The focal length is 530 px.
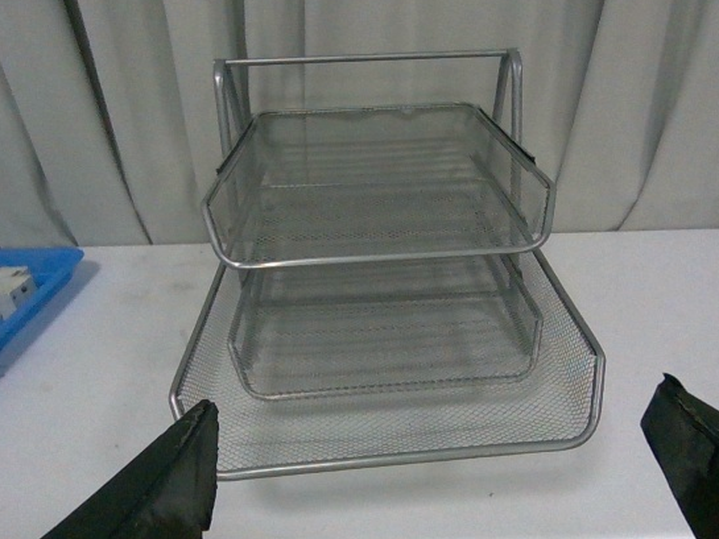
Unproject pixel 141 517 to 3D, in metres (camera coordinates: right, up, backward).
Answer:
(-0.030, -0.034, -0.071)

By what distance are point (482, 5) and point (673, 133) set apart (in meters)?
0.289

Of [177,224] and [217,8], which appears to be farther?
[177,224]

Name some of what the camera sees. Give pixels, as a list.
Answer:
- rack (384, 187)

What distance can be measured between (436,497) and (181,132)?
532mm

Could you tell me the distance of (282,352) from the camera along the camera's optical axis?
1.803 ft

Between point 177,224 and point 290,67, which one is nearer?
point 290,67

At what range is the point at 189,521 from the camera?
84 mm

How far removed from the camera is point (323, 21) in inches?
23.93

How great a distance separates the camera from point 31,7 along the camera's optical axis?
0.592 metres

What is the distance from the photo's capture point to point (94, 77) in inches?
25.49

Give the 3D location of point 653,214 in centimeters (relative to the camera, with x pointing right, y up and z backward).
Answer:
(41.1, 7.7, -72.4)

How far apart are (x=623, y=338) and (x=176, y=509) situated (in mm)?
563

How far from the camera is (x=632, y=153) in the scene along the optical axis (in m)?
0.671

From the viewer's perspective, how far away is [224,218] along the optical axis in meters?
0.451

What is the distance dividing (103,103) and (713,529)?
0.739 meters

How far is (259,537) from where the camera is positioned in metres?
0.366

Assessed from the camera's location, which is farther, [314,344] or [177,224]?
[177,224]
